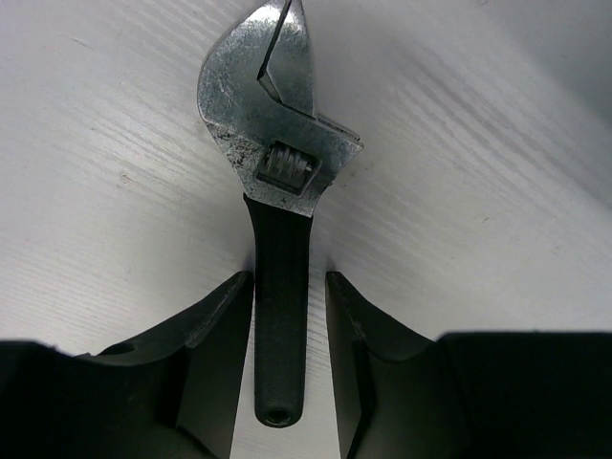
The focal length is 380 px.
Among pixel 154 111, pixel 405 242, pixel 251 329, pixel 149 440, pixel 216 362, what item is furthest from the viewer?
pixel 251 329

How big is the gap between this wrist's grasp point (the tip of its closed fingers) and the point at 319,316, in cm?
2.4

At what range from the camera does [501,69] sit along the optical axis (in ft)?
0.362

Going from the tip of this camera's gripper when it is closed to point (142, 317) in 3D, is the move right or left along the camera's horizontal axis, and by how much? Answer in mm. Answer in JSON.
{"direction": "left", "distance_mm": 63}

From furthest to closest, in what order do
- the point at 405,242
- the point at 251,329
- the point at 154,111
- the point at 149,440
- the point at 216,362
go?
the point at 251,329
the point at 405,242
the point at 154,111
the point at 216,362
the point at 149,440

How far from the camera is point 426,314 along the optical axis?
0.161 m

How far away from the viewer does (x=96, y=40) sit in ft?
0.341

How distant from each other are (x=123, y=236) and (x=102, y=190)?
0.062 feet

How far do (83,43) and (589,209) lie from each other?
0.579 ft

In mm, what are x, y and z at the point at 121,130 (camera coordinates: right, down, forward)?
(-57, -33, 117)

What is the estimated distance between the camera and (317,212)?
0.134m

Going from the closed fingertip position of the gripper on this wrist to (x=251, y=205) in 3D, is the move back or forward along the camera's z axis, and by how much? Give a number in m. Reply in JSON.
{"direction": "back", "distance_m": 0.024}

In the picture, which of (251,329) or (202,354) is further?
(251,329)

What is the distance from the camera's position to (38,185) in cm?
12.6

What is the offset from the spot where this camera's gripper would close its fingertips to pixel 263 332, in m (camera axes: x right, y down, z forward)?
(-0.011, 0.023, 0.006)

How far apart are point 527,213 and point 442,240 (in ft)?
0.104

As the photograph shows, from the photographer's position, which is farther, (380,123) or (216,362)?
(380,123)

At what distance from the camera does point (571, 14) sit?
10.4cm

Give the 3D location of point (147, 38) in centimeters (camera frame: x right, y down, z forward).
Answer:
(-4.3, -5.5, 10.4)

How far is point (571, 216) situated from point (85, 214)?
0.178 meters

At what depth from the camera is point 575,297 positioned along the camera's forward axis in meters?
0.159

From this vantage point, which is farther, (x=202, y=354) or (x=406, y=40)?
(x=406, y=40)

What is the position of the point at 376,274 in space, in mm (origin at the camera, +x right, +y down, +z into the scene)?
(30, 16, 150)

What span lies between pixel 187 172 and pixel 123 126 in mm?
24

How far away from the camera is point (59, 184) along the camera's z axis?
12.6 cm

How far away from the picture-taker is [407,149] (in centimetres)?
12.3

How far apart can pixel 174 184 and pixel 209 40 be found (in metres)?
0.047
